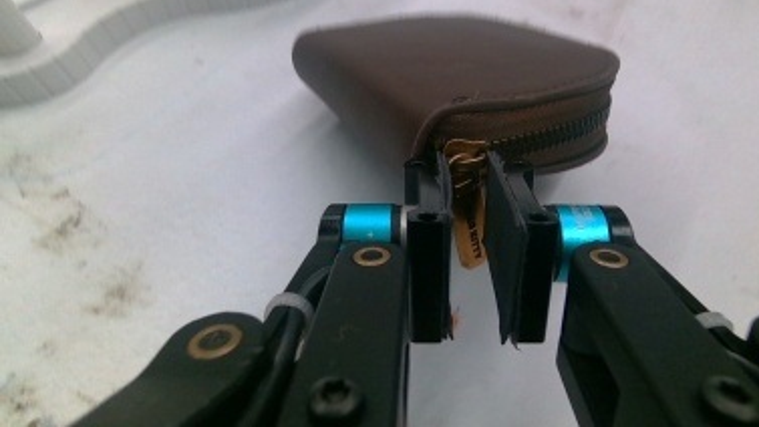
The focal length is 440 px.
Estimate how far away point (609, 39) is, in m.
0.234
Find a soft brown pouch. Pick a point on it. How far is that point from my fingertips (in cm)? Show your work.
Where the fingertips would meet: pixel (464, 214), depth ≈ 11.4 cm
Soft brown pouch: pixel (458, 69), depth ≈ 14.7 cm
Forward = object depth − fingertip depth = 14.7 − 11.4 = 3.3 cm
Right of the fingertips ≈ 0.1 cm
Down from the fingertips ≈ -4.6 cm
Straight-line distance = √(forward² + right² + down²) = √(3.3² + 0.1² + (-4.6)²) = 5.7 cm
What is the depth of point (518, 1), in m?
0.256
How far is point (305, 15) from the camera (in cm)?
24.3
